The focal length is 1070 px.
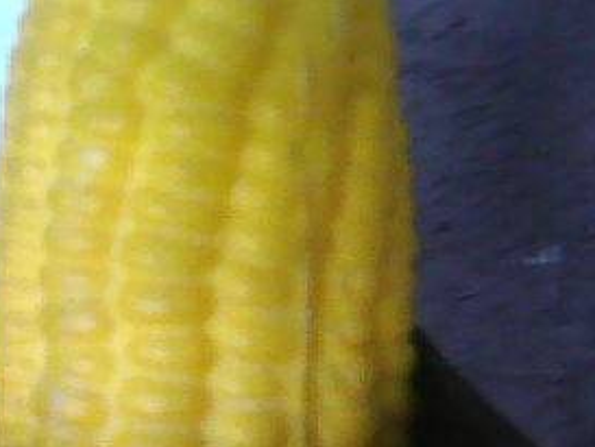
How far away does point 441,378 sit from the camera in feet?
0.348

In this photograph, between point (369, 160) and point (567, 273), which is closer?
point (369, 160)

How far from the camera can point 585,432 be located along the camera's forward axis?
0.224m

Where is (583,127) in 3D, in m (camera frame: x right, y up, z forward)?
(0.058, 0.020, 0.229)

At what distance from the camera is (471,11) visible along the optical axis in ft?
0.764

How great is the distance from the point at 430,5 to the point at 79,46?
0.149m

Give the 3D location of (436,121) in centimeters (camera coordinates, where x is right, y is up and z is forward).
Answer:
(2.9, 2.2, 23.1)

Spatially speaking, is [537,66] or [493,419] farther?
[537,66]

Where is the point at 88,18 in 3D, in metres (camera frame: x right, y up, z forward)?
(-0.019, 0.019, 0.096)

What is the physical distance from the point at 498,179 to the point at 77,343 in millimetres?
152

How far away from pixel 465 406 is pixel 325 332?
1.5cm

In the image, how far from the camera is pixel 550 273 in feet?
0.745

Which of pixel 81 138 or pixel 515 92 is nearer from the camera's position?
pixel 81 138

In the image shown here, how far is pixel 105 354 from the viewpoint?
9.0cm

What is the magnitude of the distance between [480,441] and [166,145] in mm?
37

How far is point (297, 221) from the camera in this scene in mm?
94

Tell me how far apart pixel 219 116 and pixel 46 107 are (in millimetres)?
17

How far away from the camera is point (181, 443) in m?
0.089

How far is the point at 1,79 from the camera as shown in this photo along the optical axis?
234mm

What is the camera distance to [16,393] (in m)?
0.092

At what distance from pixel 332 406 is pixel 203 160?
0.079ft
